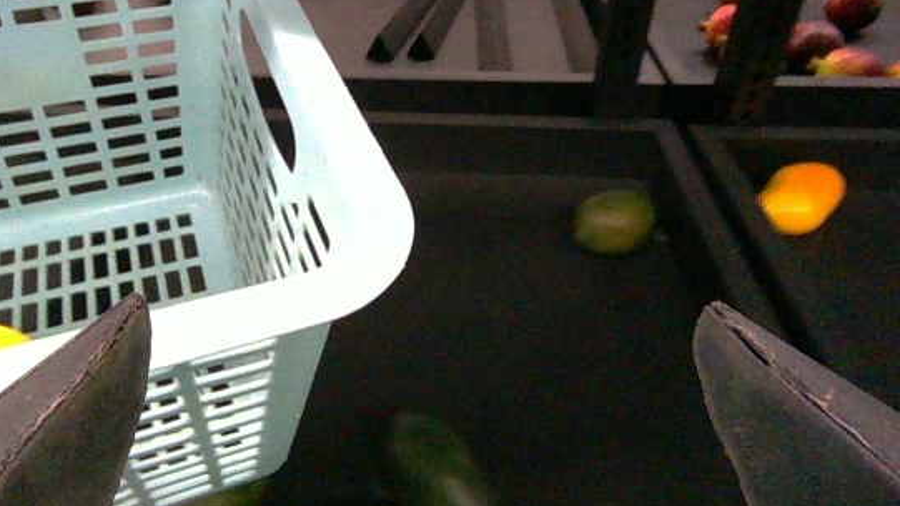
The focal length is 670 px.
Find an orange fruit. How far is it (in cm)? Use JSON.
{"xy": [801, 193], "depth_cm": 72.9}
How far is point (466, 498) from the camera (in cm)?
42.9
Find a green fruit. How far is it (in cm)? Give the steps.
Pixel: (614, 222)
Edges: (574, 221), (656, 221)
Apparent span = 656 - 574 = 82 px
Actual span ≈ 8.5 cm
Distance = focal length × actual span / apparent span = 670 × 8.5 / 82 = 69.5 cm
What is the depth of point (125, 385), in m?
0.089
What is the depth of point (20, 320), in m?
0.385
